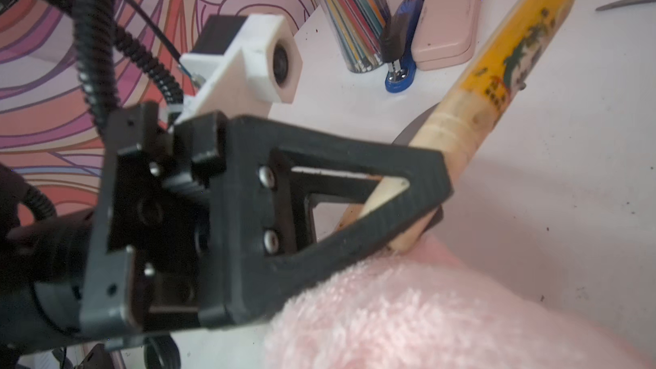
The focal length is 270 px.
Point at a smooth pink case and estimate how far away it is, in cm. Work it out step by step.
Pixel: (445, 33)
Edge pixels: (420, 17), (477, 24)
Size in the image = √((477 - 420)² + (24 - 17)²) = 57 px
True size ≈ 7.2 cm
Depth = focal length × true size / size in the image = 270 × 7.2 / 57 = 34.1 cm
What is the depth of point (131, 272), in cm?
6.6
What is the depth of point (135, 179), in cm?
7.9
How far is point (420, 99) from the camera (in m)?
0.330
